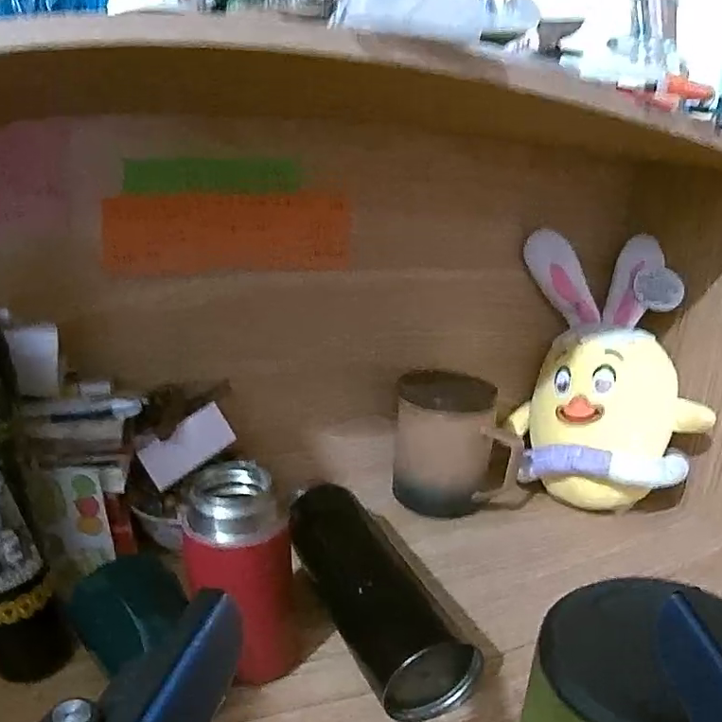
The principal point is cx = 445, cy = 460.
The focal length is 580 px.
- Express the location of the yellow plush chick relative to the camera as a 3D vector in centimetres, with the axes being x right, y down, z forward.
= (13.7, -1.9, 51.2)
